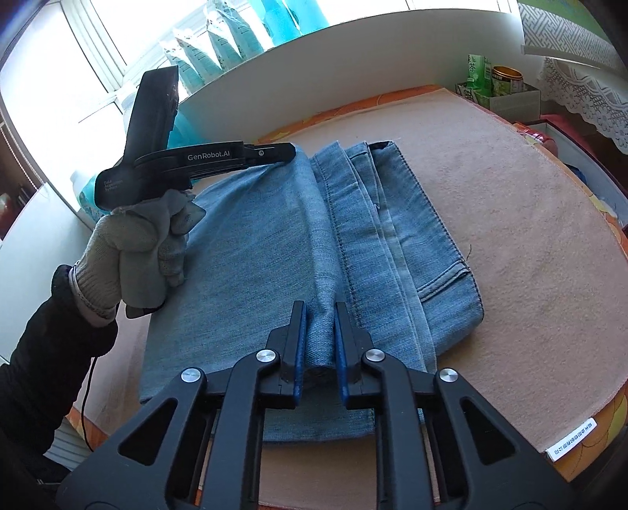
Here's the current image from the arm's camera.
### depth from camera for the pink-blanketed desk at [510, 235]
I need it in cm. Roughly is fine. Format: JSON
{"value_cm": 15}

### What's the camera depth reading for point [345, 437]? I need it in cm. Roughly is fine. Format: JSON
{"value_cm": 10}

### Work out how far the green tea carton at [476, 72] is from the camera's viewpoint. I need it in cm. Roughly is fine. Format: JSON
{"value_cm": 33}

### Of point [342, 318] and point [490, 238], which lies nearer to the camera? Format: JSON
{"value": "point [342, 318]"}

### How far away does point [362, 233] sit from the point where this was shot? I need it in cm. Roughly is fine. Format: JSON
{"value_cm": 17}

